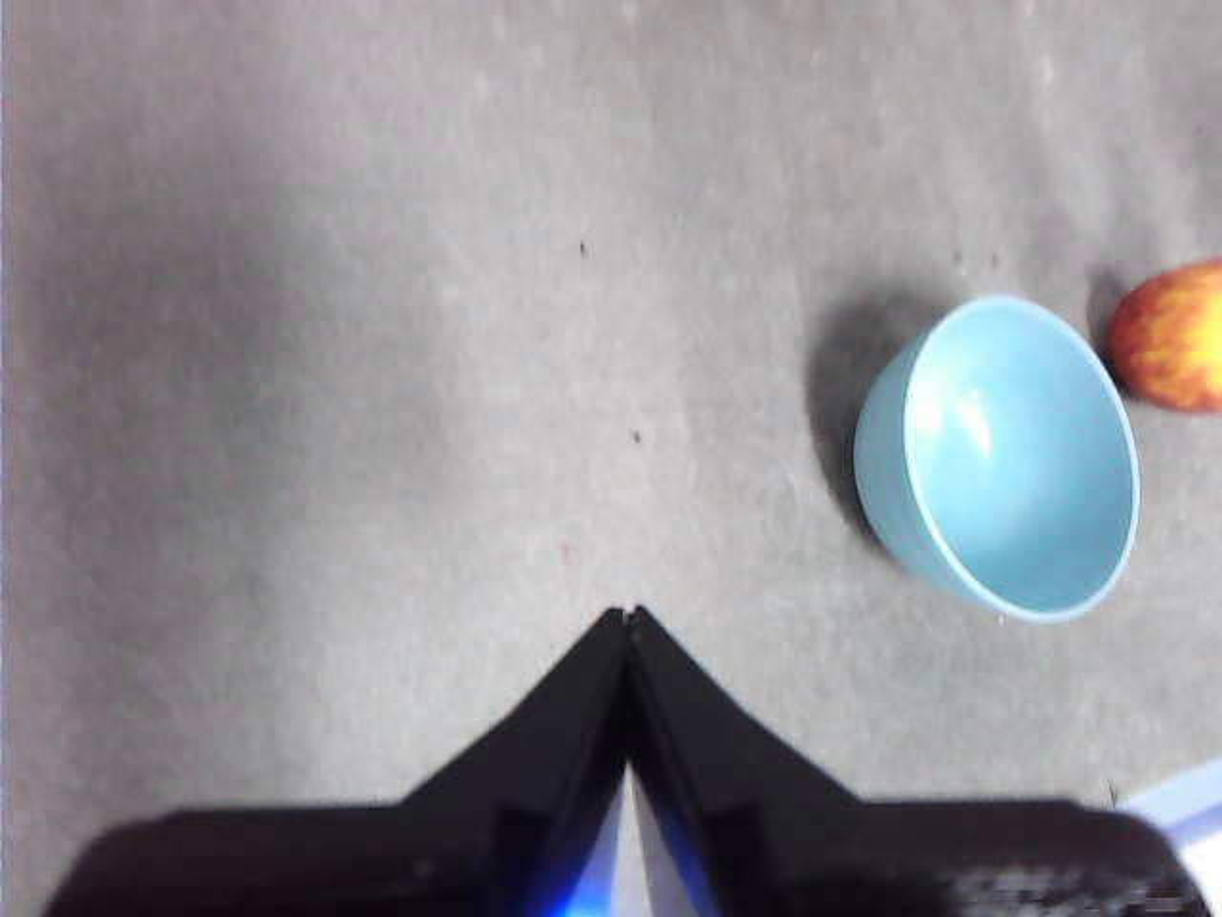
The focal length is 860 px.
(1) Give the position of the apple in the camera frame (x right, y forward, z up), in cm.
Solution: (25.5, 41.2, 5.9)
